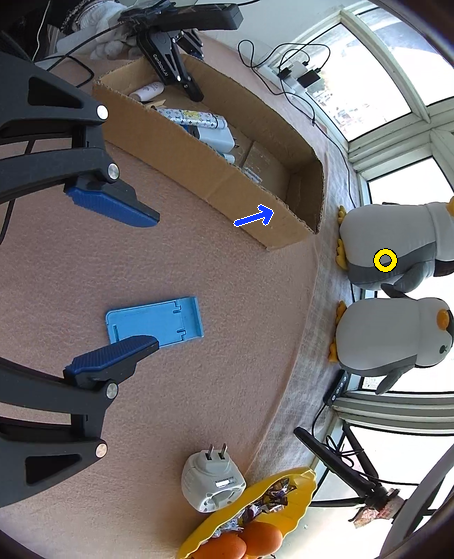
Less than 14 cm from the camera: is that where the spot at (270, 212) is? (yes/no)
no
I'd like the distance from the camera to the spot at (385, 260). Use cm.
26.8
